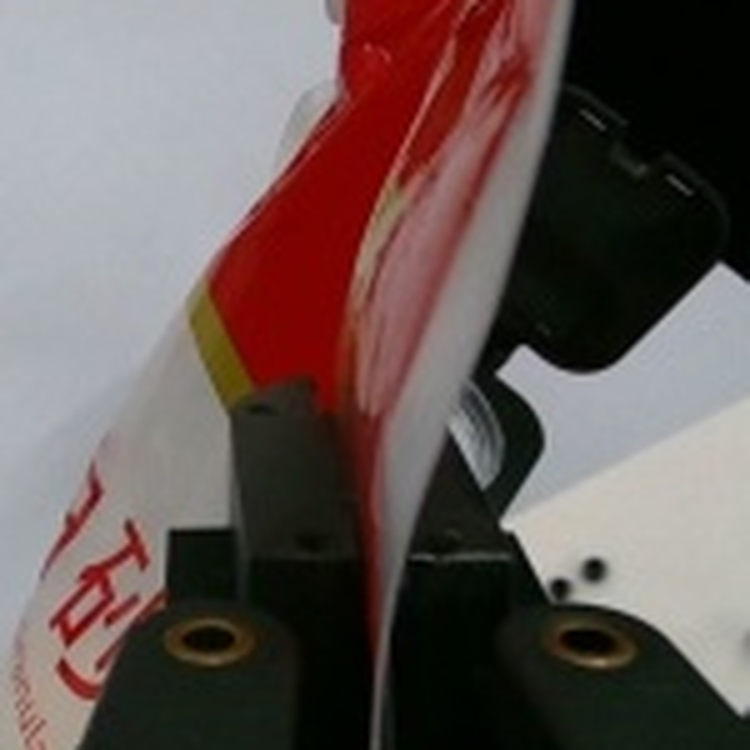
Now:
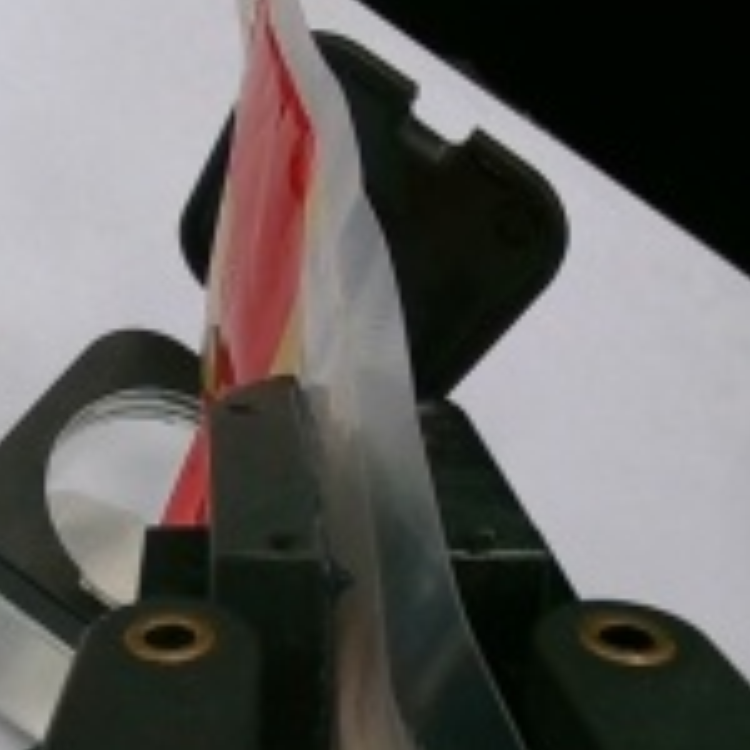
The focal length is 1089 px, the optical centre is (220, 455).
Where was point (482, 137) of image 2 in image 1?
[664, 159]
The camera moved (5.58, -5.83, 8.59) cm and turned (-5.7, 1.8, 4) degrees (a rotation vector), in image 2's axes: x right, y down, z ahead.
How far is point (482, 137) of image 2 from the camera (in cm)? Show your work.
Same point in image 1: (664, 159)
Lens distortion: small
Without the rotation = (664, 159) rotated by (5.7, -1.8, -4) degrees = (613, 13)
Parallax in x = 613 - 482 = 131 px
Pixels from centre = 613 - 220 = 393 px
Depth = (focal length · move right - pixels from centre · move ahead) / parallax = (1089 · 5.58 - 393 · 8.59) / 131 = (6076.62 - 3375.87) / 131 = 2700.75 / 131 = 20.6 cm
